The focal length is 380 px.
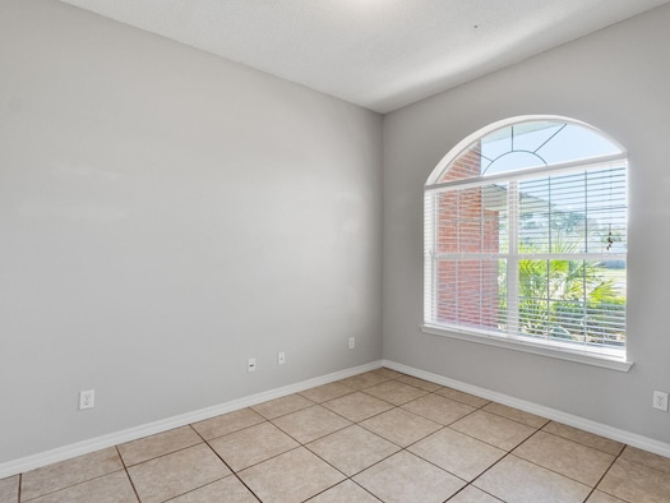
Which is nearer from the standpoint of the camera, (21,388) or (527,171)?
(21,388)

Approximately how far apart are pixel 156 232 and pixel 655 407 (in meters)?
3.45

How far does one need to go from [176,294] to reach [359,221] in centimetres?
194

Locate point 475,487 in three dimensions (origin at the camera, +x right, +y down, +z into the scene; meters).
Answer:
(0.76, 1.27, 2.05)

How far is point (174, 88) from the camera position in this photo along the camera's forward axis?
2.79 metres

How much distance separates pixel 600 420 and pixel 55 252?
369 centimetres

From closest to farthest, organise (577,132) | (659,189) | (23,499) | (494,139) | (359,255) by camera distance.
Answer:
(23,499) < (659,189) < (577,132) < (494,139) < (359,255)

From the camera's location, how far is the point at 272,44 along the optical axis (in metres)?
2.82

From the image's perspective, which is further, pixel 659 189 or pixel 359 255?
pixel 359 255

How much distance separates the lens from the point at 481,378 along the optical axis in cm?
330

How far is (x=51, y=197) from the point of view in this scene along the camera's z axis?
2.32 meters

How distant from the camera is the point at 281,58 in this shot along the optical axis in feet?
9.93

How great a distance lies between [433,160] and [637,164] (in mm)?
1638

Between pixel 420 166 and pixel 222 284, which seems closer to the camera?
pixel 222 284

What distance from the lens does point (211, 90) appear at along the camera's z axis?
297 centimetres

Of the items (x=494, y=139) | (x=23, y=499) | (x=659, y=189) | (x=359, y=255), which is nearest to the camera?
(x=23, y=499)

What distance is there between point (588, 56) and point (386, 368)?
3.25 meters

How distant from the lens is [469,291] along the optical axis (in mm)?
3487

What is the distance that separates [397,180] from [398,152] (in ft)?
0.97

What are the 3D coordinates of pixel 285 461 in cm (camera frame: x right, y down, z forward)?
(-30, 126, 232)

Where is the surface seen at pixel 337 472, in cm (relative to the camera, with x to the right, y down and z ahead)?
(2, 126, 220)

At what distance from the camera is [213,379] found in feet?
9.77

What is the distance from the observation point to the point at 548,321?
293cm
